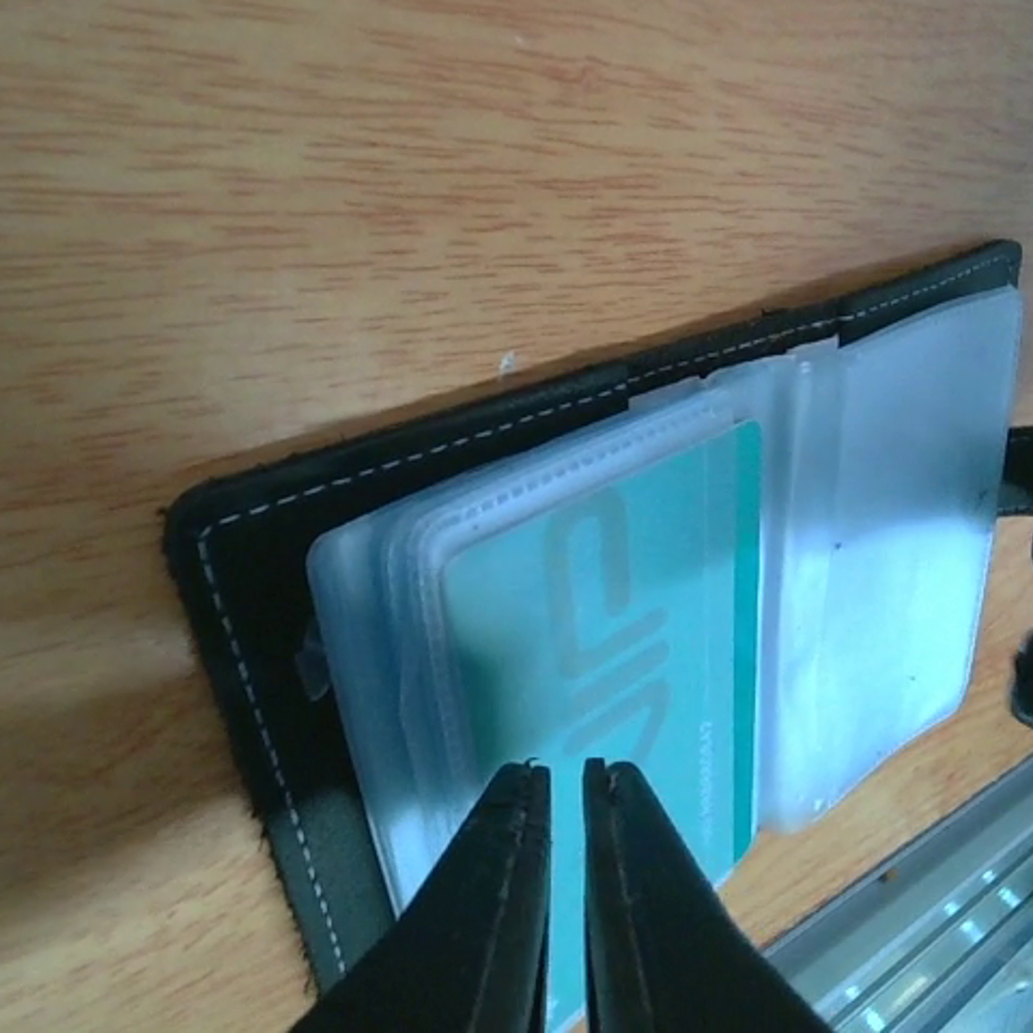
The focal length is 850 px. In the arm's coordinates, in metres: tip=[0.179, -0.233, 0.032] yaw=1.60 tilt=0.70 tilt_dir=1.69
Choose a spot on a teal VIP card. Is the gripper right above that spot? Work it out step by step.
Teal VIP card: pixel (601, 618)
Spot straight below the gripper: (508, 755)
Gap right in the picture ~ 0.016 m
Gap up in the picture ~ 0.014 m
Picture right, in the arm's axes = (cos(yaw), sin(yaw)) = (cos(1.60), sin(1.60)) = (-0.029, 1.000)
Picture up, in the arm's axes = (-sin(yaw), cos(yaw)) = (-1.000, -0.029)
Move = gap right * picture right + gap up * picture up = 0.016 * (-0.029, 1.000) + 0.014 * (-1.000, -0.029) = (-0.014, 0.016) m
Goal = tip + move = (0.179, -0.233) + (-0.014, 0.016) = (0.165, -0.217) m
Distance to move = sqrt((-0.014)**2 + 0.016**2) = 0.021 m
Lined up (within 0.02 m)? 0.021 >= 0.02, so no
